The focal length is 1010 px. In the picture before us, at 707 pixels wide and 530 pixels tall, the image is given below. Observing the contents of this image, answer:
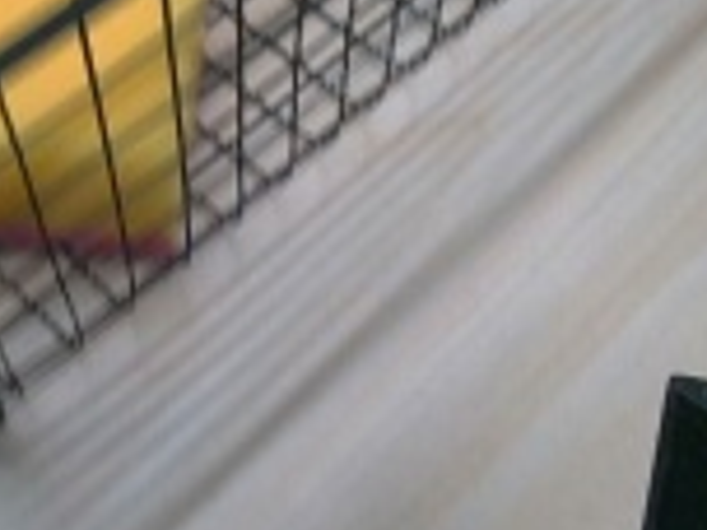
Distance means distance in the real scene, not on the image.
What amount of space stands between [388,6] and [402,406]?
0.09 metres

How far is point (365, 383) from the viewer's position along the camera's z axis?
0.602ft

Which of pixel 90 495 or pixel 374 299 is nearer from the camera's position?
pixel 90 495

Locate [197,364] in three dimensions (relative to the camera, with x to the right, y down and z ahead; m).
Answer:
(-0.029, 0.018, 0.182)

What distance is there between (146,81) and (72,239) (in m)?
0.03

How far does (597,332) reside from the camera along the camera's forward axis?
193 mm

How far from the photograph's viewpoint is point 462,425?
181mm

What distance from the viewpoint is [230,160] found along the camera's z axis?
0.670 feet

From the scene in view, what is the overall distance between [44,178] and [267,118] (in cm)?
5.7

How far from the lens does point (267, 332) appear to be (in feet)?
0.61

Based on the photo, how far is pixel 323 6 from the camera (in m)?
0.23

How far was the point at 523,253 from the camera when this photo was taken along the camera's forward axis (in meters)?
0.20

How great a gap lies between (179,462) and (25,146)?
0.06 metres

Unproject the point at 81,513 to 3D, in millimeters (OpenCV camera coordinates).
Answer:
(-47, 43, 166)

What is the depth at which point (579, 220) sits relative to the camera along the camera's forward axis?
8.04 inches

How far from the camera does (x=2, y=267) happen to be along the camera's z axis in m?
0.19

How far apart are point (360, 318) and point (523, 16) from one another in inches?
3.17

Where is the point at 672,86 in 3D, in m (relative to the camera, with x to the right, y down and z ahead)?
(0.063, -0.036, 0.222)

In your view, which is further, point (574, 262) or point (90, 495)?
point (574, 262)
